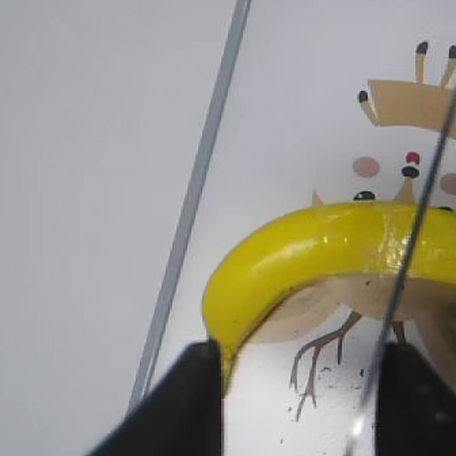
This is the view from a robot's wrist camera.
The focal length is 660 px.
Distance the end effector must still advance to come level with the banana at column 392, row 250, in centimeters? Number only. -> 16.8
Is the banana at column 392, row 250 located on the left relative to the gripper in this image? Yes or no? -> no
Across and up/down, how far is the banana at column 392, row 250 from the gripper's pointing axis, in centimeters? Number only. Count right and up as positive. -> (4.4, -4.3)
